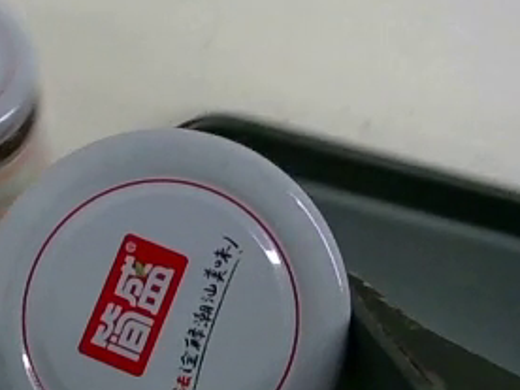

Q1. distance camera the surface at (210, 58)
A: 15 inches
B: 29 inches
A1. A

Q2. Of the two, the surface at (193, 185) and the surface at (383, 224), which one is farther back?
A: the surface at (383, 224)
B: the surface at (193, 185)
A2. A

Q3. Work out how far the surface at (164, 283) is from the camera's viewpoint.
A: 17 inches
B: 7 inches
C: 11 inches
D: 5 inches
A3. D

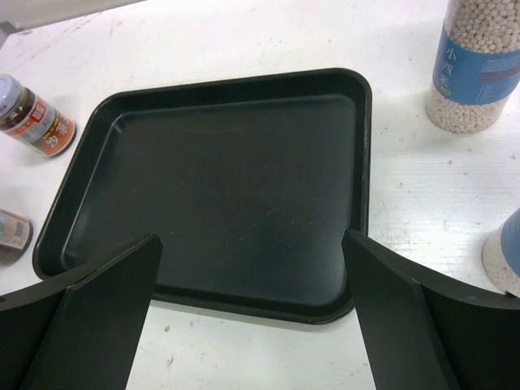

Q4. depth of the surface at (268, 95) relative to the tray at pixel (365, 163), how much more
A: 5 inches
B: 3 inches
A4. B

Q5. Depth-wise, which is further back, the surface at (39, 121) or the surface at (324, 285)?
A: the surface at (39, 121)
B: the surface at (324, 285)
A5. A

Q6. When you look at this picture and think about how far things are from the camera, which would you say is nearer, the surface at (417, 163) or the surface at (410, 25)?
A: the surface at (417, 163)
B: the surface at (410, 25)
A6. A

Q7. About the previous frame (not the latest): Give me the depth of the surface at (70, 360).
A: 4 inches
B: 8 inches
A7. A

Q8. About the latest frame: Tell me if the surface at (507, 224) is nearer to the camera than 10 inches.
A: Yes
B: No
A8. A

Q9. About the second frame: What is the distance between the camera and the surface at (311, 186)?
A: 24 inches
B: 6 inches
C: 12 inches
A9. C

